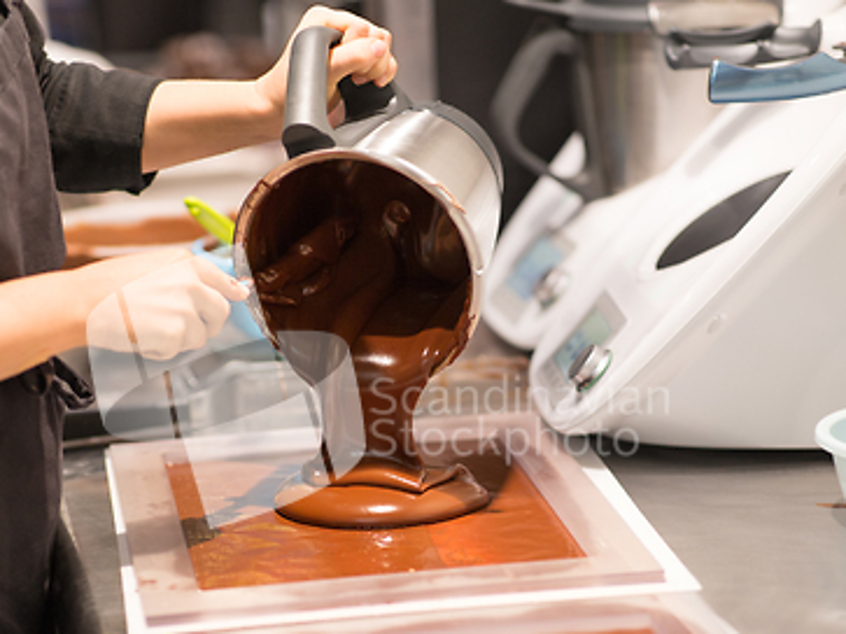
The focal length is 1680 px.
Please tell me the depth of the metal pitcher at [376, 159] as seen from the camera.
102.2 centimetres

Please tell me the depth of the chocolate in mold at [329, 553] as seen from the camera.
109.9 centimetres

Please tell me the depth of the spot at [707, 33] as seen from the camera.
138.7 centimetres

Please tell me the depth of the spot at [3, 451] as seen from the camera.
105.0 centimetres

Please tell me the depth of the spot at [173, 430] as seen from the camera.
132.2 centimetres

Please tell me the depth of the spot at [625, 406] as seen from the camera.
123.2 centimetres

